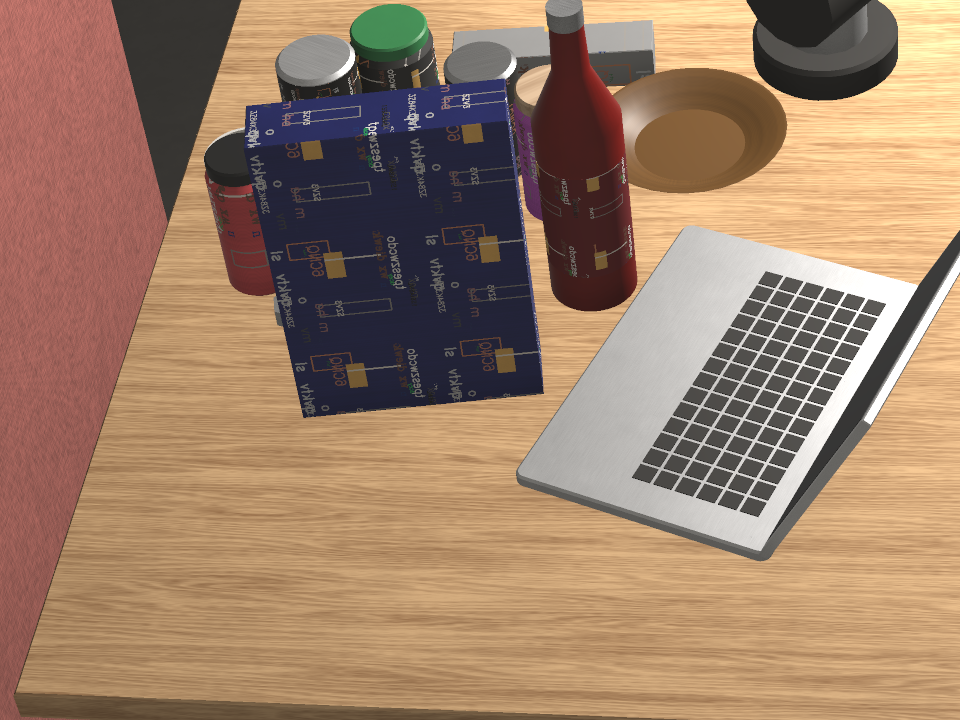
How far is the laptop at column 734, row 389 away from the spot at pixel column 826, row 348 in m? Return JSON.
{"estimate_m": 0.09}
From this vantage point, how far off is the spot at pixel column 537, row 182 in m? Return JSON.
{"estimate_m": 2.38}
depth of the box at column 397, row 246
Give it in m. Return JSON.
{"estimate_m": 2.15}
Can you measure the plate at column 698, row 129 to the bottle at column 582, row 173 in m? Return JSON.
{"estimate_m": 0.29}
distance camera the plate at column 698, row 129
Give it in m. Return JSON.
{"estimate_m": 2.49}
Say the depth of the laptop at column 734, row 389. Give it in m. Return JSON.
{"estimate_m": 2.23}
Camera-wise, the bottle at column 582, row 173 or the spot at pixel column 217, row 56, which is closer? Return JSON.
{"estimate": "bottle at column 582, row 173"}
